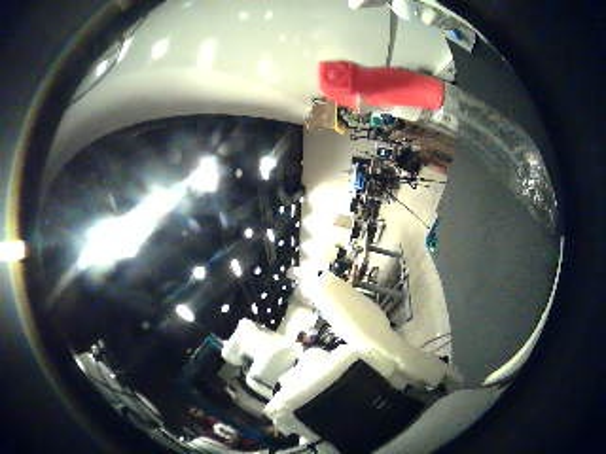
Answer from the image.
From the viewpoint of this photo, the point at column 347, row 224 is 5.01 metres away.
The distance from the camera to the point at column 228, row 267 is 3.49 metres.
From the point at column 347, row 224 to the point at column 237, row 110 it is 4.60 metres.
The camera is separated from the point at column 237, row 248 by 3.66 metres.
With the point at column 205, row 309 set to zero depth, the point at column 360, row 209 sits at 1.60 metres.
